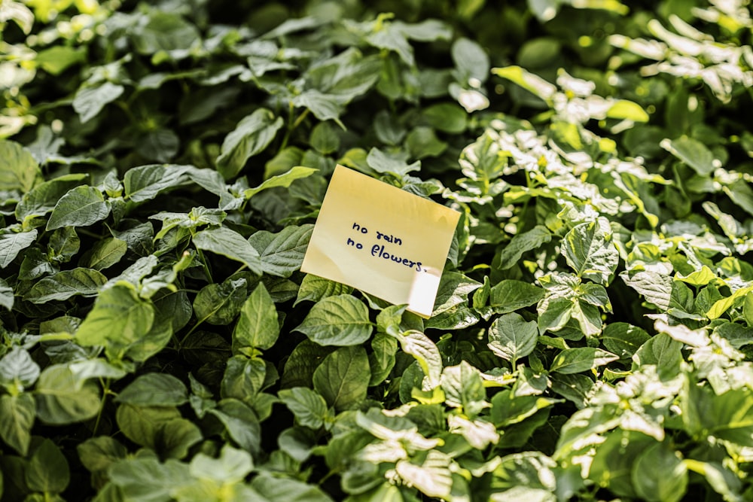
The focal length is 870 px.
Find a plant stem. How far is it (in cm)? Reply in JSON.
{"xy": [102, 405], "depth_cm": 44.7}
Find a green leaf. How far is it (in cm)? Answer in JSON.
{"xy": [66, 285], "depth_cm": 49.0}
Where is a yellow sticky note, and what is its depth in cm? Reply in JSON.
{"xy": [380, 241], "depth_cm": 50.9}
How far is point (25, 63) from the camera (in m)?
0.682
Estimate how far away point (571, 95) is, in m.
0.641
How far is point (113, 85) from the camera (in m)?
0.632
